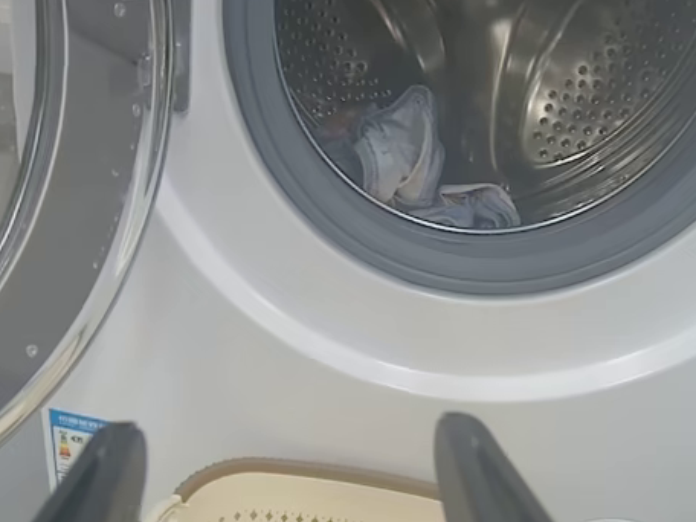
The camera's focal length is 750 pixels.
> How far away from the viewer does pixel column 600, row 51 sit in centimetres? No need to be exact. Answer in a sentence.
Measured from the camera, pixel column 600, row 51 is 71 centimeters away.
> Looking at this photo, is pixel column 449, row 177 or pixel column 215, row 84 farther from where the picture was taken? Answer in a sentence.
Comparing how far pixel column 449, row 177 and pixel column 215, row 84 are from the camera, the farther is pixel column 449, row 177.
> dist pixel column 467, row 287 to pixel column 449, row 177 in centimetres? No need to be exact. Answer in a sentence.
Pixel column 449, row 177 lies at a distance from pixel column 467, row 287 of about 20 centimeters.
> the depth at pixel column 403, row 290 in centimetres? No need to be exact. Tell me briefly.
Pixel column 403, row 290 sits 49 centimeters from the camera.
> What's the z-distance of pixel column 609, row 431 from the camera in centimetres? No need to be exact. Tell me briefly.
Pixel column 609, row 431 is at a depth of 51 centimeters.
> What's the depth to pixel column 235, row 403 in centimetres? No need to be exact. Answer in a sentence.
In this image, the depth of pixel column 235, row 403 is roughly 52 centimeters.
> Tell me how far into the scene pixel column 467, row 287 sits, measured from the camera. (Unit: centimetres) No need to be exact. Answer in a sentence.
Pixel column 467, row 287 appears at a camera distance of 49 centimeters.
